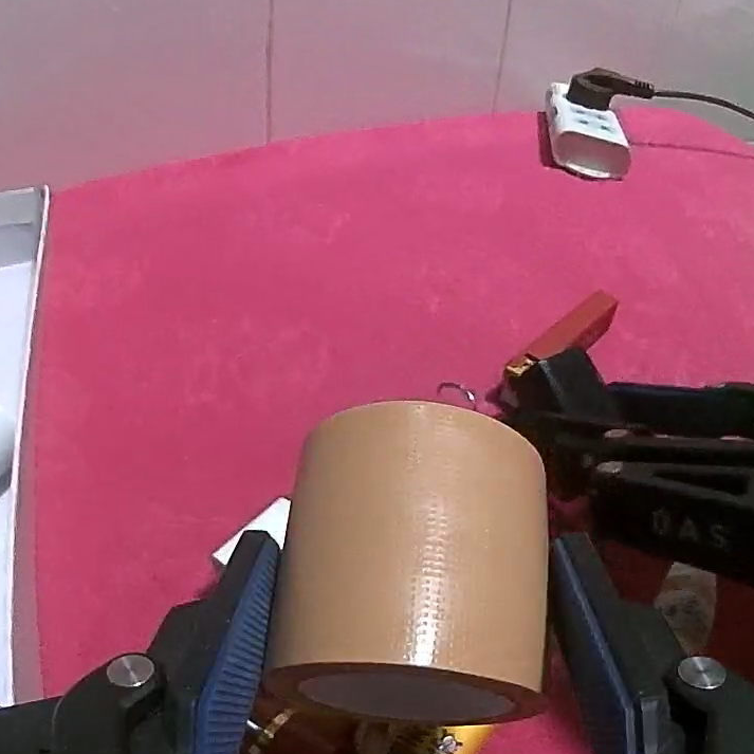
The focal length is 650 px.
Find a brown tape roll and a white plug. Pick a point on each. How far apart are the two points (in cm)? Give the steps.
Brown tape roll: at (410, 606), depth ≈ 9.3 cm
White plug: at (587, 139), depth ≈ 41.9 cm
Offset in the image plane ≈ 24.2 cm
Depth offset = 41.9 - 9.3 = 32.6 cm
Distance = sqrt(offset in the image plane^2 + depth offset^2) = sqrt(24.2^2 + 32.6^2) = 40.6 cm
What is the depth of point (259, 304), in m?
0.29
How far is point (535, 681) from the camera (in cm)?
9.8
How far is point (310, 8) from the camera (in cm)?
37.3
